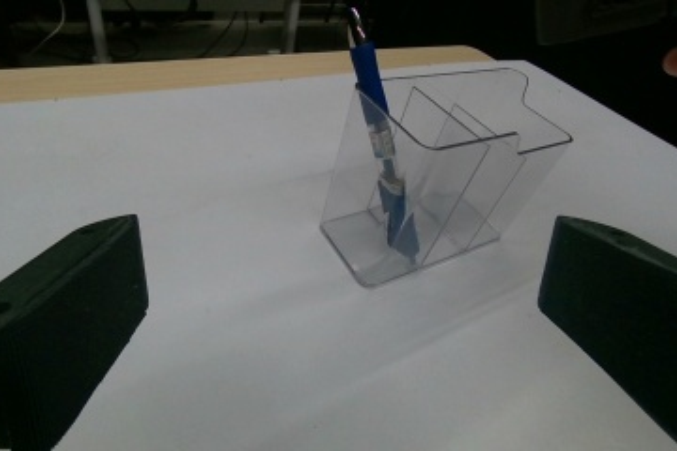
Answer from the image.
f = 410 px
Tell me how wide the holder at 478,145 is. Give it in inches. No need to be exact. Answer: 6 in
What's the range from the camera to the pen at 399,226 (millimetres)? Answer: 209 mm
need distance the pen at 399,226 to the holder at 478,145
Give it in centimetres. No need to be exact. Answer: 5 cm
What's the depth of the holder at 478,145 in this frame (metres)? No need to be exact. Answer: 0.19 m
